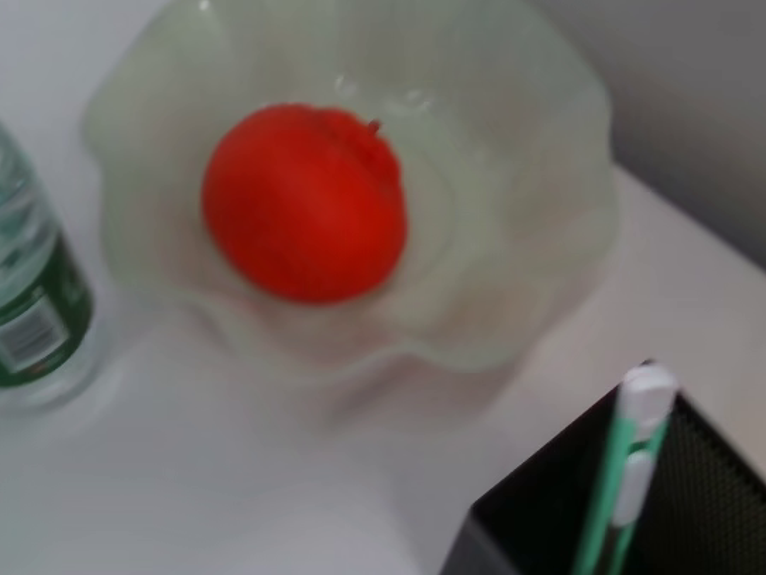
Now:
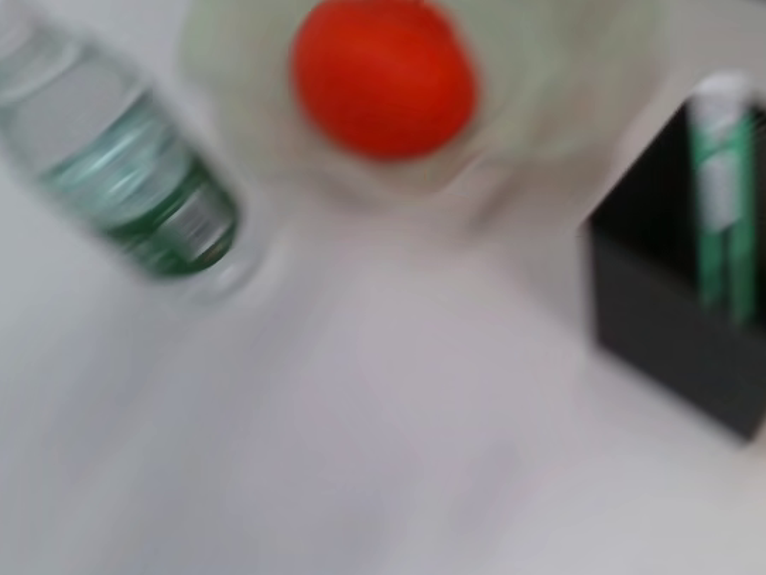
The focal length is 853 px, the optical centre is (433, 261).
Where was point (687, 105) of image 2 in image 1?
[619, 392]
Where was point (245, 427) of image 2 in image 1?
out of view
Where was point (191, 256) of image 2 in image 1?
[12, 365]
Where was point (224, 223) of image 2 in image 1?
[64, 337]
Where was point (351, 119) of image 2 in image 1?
[249, 251]
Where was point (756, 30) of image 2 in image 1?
[686, 268]
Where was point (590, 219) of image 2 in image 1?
[482, 498]
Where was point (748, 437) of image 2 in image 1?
out of view
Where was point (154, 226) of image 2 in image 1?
out of view
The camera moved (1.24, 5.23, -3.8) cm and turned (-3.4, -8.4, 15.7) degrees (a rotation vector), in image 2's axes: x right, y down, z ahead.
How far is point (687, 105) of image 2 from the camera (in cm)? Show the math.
Same point in image 1: (619, 392)
Lens distortion: small
Without the rotation = (619, 392) rotated by (3.4, 8.4, -15.7) degrees = (776, 271)
Parallax in y = 271 − 105 = 166 px
Pixels from centre = 271 − 261 = 10 px
Depth = (focal length × move down − pixels from centre × move ahead) ÷ parallax = (853 × 5.23 − 10 × (-3.8)) ÷ 166 = (4461.19 − (-38)) ÷ 166 = 4499.19 ÷ 166 = 27.1 cm
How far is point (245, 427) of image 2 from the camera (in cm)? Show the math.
Same point in image 1: out of view, so can't triangulate
Depth by eye ≈ 36.9 cm
